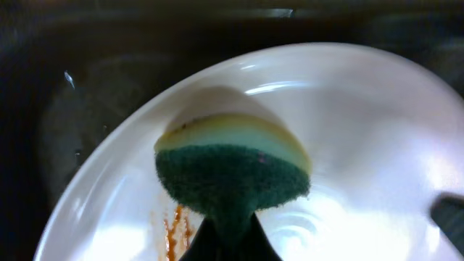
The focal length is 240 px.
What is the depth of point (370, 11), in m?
0.105
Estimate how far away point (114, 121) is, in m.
0.093
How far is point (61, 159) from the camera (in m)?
0.092
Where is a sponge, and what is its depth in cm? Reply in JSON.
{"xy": [234, 178], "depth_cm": 8.2}
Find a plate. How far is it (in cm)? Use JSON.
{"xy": [371, 113], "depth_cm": 11.2}
